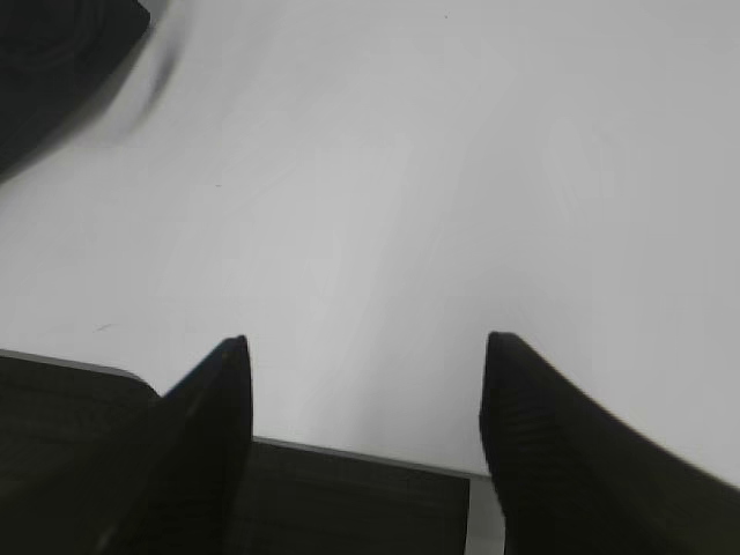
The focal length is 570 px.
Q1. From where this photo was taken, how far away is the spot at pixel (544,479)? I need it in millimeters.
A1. 88 mm

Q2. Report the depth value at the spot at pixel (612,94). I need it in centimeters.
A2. 45.8 cm

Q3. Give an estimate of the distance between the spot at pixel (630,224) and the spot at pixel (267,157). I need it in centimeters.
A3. 26.3 cm

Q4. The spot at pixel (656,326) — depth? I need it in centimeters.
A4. 35.6 cm

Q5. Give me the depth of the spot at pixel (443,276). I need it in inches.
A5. 14.7 in

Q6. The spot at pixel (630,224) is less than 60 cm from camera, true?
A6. Yes

